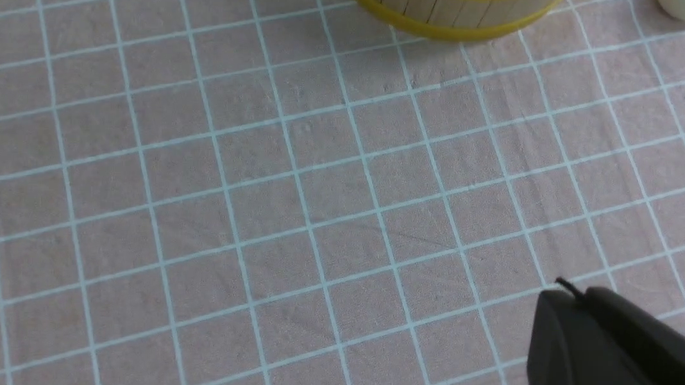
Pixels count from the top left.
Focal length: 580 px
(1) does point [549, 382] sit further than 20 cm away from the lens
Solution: No
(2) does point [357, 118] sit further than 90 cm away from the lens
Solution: No
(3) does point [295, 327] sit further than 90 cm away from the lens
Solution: No
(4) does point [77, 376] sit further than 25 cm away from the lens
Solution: Yes
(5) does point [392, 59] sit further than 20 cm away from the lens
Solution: Yes
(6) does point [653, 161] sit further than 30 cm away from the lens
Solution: Yes
